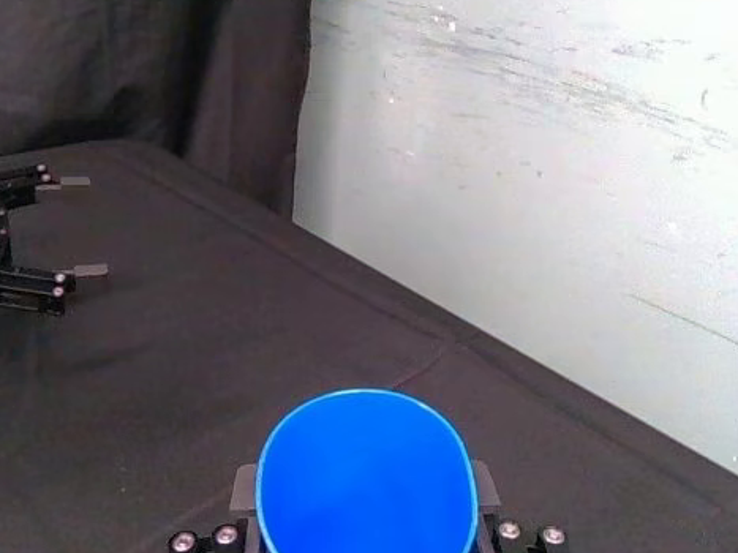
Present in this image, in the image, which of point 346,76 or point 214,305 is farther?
point 346,76

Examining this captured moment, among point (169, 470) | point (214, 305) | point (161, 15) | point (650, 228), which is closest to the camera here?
point (169, 470)

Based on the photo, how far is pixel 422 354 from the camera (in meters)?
0.484

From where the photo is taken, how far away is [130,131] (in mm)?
832

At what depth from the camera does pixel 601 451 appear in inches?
16.37

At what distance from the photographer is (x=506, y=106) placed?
0.747 metres

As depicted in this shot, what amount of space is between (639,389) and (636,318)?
0.085 meters

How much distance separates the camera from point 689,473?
0.408m

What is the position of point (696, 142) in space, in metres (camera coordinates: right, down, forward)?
(0.309, -0.127, 0.614)

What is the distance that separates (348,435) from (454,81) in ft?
2.244

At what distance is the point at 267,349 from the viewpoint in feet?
1.536

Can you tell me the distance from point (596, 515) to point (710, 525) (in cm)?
6.7

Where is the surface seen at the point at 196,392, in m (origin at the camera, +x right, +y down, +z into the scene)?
(-0.119, 0.080, 0.419)

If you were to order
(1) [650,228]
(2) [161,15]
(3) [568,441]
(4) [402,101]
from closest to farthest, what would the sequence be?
1. (3) [568,441]
2. (1) [650,228]
3. (2) [161,15]
4. (4) [402,101]

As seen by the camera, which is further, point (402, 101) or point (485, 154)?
point (402, 101)

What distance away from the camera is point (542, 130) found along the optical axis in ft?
2.369

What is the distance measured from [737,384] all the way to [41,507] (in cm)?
63.6

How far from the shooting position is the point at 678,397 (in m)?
0.692

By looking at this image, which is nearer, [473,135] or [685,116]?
[685,116]

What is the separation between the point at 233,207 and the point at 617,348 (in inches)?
18.22

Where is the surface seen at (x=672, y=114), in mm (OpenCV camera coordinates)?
(291, -156, 623)

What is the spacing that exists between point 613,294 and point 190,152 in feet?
2.002

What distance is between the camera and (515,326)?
0.823 metres
